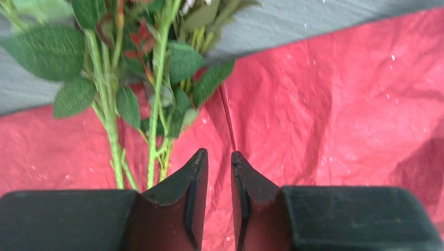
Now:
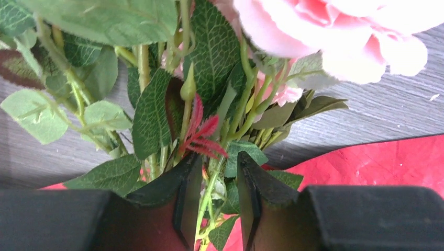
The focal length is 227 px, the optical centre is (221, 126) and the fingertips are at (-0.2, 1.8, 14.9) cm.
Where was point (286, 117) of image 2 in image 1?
[213, 13]
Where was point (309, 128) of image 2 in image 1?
[237, 33]
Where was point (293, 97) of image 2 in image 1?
out of view
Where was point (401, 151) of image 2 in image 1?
[312, 49]
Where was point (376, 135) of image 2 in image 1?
[290, 35]
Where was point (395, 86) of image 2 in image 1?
out of view
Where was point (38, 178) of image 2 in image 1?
out of view
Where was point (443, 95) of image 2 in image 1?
out of view
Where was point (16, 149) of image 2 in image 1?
out of view
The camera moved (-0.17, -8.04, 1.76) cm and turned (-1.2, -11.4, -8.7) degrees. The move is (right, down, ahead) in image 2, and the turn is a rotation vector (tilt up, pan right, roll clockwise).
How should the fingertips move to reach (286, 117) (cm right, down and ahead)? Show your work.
Match in image 1: (213, 13)
Lens distortion: small
With the camera's turn undone = (213, 13) rotated by (1.2, 11.4, 8.7) degrees = (277, 8)
Shift in y = 8 - 117 = -109 px
Pixels from centre = 8 - 126 = -118 px
Depth = (focal length * move down - pixels from centre * move ahead) / shift = (227 * (-8.04) - (-118) * 1.76) / (-109) = (-1825.08 - (-207.68)) / (-109) = -1617.4 / (-109) = 14.8 cm
Right of the camera = (x - centre x) * depth / focal length = (286 - 221) * 14.8 / 227 = 4.2 cm
Down from the camera = (y - centre y) * depth / focal length = (117 - 126) * 14.8 / 227 = -0.6 cm
From the fingertips = (right, down, depth) - fingertips = (4.2, -0.6, 14.8) - (-0.2, 1.8, 14.9) = (4.4, -2.4, -0.1) cm
Would closing now pinch that exact spot? no
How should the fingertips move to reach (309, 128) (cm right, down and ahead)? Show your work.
Match in image 1: (237, 33)
Lens distortion: small
With the camera's turn undone = (237, 33) rotated by (1.2, 11.4, 8.7) degrees = (299, 31)
Shift in y = 31 - 128 = -97 px
Pixels from centre = 31 - 126 = -95 px
Depth = (focal length * move down - pixels from centre * move ahead) / shift = (227 * (-8.04) - (-95) * 1.76) / (-97) = (-1825.08 - (-167.2)) / (-97) = -1657.88 / (-97) = 17.1 cm
Right of the camera = (x - centre x) * depth / focal length = (309 - 221) * 17.1 / 227 = 6.6 cm
Down from the camera = (y - centre y) * depth / focal length = (128 - 126) * 17.1 / 227 = 0.2 cm
From the fingertips = (right, down, depth) - fingertips = (6.6, 0.2, 17.1) - (-0.2, 1.8, 14.9) = (6.8, -1.6, 2.2) cm
Would closing now pinch that exact spot? no
